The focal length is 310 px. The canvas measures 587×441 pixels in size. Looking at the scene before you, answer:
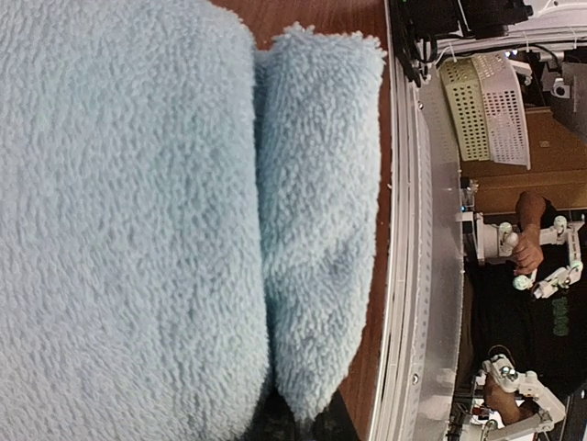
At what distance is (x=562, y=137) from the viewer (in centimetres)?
178.4

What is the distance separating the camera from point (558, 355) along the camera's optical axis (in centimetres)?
79.4

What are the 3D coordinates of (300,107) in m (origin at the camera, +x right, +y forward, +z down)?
(0.000, 0.064, -0.027)

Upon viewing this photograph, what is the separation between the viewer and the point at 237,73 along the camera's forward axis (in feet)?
0.19

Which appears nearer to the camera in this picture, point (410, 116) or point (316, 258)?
point (316, 258)

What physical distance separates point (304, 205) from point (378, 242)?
127 millimetres

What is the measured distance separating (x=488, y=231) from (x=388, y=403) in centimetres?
83.9

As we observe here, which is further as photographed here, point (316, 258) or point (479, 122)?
point (479, 122)

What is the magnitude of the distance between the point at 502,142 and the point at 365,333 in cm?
73.2

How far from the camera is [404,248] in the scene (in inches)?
9.11

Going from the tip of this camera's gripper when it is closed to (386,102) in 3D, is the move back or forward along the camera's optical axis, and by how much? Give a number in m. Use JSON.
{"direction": "forward", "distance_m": 0.131}

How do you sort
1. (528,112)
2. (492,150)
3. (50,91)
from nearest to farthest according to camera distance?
(50,91)
(492,150)
(528,112)

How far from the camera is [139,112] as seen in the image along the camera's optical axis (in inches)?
1.81

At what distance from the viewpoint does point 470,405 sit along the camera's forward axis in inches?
29.69

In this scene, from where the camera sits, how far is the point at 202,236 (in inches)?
2.13

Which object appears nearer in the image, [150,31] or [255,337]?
[150,31]

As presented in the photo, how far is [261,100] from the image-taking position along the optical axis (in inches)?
2.67

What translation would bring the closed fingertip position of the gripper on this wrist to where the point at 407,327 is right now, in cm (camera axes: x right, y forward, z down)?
(8.5, 13.8, 2.6)

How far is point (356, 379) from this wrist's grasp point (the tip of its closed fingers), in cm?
7.3

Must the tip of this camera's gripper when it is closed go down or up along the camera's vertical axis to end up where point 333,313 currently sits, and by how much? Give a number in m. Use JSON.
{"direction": "up", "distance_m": 0.033}

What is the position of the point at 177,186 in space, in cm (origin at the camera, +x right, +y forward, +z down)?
(-2.2, 5.1, -0.8)

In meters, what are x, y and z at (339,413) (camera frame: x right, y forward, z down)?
(0.010, 0.070, 0.047)

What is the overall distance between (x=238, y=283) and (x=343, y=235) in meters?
0.03

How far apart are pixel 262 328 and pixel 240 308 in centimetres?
1.1

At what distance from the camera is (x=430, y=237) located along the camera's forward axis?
305 millimetres

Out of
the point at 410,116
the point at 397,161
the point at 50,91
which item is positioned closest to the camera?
the point at 50,91

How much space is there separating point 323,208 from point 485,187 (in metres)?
2.51
